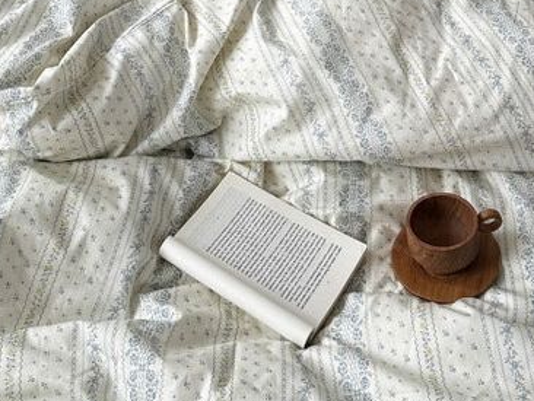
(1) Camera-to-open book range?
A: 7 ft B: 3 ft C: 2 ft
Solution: A
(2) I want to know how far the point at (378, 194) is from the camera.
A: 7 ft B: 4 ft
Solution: A
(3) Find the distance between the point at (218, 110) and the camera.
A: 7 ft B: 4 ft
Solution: A
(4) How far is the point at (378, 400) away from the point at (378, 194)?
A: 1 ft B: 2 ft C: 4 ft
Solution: A
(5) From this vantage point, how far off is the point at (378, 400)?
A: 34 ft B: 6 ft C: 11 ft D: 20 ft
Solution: B
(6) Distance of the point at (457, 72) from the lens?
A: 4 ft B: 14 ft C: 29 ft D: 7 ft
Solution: D
